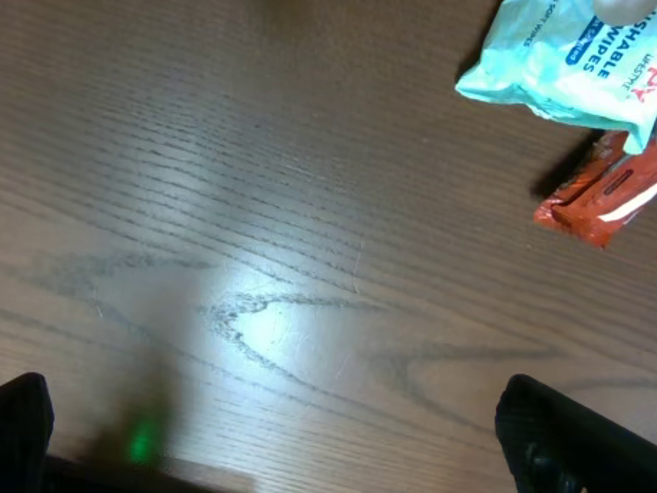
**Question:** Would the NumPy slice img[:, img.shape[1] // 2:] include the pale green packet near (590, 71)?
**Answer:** Yes

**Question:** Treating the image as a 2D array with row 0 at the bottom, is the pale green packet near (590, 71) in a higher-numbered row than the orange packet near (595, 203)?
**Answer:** Yes

